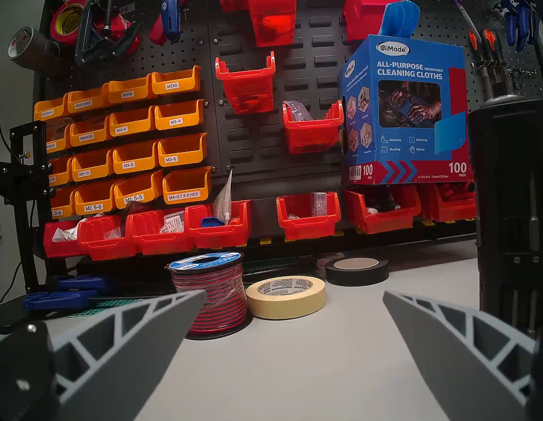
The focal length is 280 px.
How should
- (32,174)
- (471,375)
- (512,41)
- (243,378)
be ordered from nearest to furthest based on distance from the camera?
(471,375)
(243,378)
(32,174)
(512,41)

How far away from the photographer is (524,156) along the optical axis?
0.144m

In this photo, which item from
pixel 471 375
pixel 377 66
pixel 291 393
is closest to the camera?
pixel 471 375

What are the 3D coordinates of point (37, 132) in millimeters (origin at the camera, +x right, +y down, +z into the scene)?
(-482, -162, 511)

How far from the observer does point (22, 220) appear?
1.624ft

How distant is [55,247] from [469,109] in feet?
3.193

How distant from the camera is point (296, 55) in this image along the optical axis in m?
0.623

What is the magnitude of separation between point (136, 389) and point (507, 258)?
210 millimetres

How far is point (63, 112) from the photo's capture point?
22.36 inches

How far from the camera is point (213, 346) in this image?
0.975ft

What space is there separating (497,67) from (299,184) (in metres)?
0.600

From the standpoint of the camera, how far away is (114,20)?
1.709ft

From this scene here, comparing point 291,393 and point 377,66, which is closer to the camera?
point 291,393

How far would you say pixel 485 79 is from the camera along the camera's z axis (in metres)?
0.595

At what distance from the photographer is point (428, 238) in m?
0.673

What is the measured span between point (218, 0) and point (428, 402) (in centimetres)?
83.0

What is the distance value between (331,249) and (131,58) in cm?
68.3

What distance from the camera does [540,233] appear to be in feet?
0.464

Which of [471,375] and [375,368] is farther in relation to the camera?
[375,368]

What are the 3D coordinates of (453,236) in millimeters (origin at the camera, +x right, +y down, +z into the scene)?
(481, 67, 671)

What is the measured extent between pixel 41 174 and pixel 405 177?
2.212 feet

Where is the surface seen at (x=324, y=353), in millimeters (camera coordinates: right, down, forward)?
(51, 140, 255)

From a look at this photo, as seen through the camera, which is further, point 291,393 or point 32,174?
point 32,174
